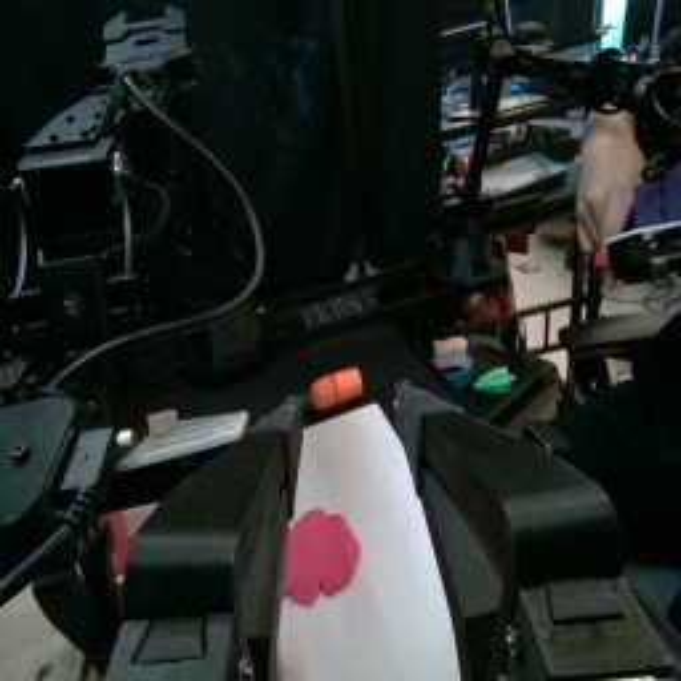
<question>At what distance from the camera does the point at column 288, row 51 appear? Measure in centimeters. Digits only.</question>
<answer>85.2</answer>
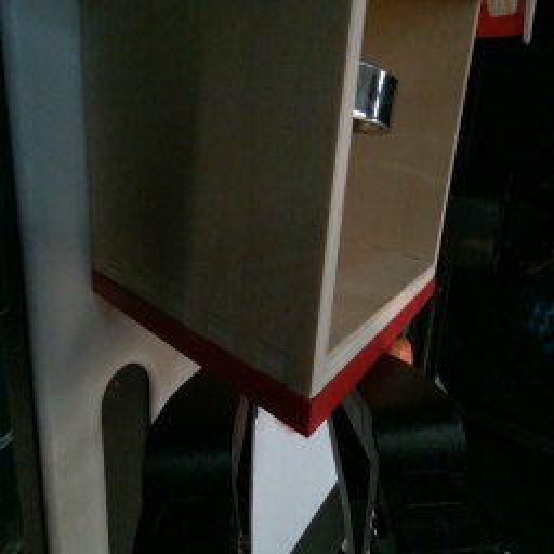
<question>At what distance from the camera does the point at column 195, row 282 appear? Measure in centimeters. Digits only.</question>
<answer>8.2</answer>
